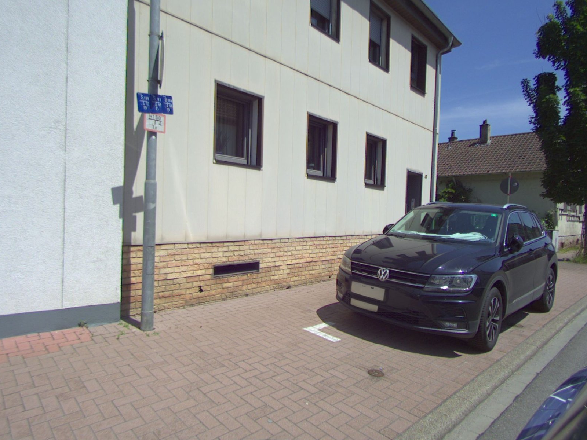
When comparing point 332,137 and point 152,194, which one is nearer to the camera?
point 152,194

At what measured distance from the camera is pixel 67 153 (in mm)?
3723

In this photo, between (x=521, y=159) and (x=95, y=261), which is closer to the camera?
(x=95, y=261)

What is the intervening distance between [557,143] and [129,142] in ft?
47.4

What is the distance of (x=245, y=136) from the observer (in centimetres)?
593

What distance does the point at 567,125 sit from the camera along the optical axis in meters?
13.3

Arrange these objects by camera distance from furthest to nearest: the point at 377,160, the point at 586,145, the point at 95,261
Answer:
the point at 586,145 > the point at 377,160 > the point at 95,261

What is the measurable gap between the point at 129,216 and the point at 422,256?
135 inches

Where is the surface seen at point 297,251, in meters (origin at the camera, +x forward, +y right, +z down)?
(6.60, 0.06, 0.55)

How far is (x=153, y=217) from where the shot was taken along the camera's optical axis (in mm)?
4495

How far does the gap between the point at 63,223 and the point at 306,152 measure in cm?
415

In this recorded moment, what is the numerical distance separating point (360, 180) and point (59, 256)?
19.7 ft

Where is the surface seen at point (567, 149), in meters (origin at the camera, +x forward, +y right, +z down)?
(13.24, 9.44, -2.34)

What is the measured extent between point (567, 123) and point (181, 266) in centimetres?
1448

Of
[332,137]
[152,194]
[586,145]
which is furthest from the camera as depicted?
[586,145]

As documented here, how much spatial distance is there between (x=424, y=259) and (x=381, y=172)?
5.14 m

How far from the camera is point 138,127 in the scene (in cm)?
408

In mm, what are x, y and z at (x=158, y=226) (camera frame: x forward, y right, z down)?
(4540, -1729, 85)

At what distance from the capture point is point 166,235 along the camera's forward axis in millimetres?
4626

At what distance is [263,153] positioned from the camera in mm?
5800

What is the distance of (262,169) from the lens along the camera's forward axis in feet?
19.2

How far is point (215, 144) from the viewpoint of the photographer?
201 inches

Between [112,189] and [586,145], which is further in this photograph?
[586,145]
